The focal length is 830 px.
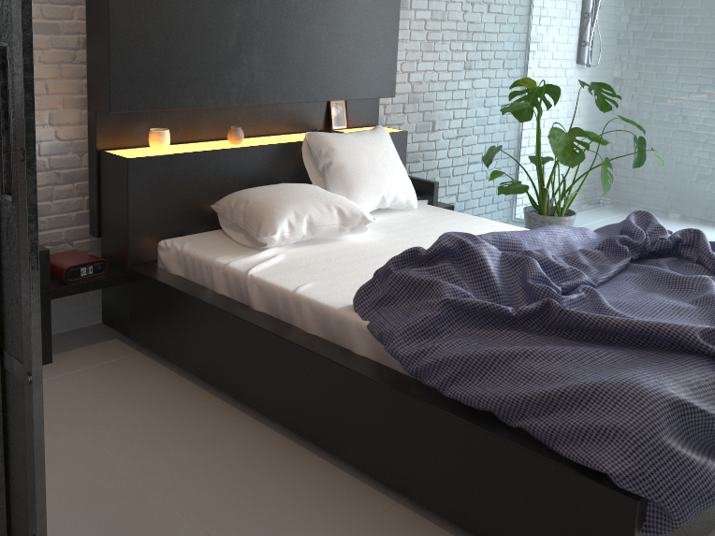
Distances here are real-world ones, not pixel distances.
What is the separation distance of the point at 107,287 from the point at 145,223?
291 millimetres

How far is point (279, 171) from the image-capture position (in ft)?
12.3

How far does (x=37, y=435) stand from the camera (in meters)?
1.51

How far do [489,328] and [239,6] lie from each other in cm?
191

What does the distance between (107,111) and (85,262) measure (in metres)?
0.59

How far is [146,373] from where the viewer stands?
3.16 meters

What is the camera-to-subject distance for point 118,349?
11.0 feet

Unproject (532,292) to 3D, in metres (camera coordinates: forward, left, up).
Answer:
(2.57, -0.54, -0.07)

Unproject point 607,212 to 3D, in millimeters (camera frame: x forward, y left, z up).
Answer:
(5283, -1598, 354)

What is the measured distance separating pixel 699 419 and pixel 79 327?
2.52 metres

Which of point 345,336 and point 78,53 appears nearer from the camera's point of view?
point 345,336

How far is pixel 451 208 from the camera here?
475cm

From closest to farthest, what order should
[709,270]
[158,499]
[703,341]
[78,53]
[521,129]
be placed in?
[703,341]
[158,499]
[709,270]
[78,53]
[521,129]

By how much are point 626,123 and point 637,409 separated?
11.5 ft

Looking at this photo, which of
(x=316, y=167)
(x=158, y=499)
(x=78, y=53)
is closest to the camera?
(x=158, y=499)

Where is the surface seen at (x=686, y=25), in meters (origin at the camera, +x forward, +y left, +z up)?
(4.69, -1.91, 1.40)

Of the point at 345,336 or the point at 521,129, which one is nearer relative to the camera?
the point at 345,336

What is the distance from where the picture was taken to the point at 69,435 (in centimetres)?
270

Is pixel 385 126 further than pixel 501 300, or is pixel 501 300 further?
pixel 385 126

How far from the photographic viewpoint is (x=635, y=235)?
3046 mm

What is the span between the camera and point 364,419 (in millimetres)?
2471

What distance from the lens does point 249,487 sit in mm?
2472

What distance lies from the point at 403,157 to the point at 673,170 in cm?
175
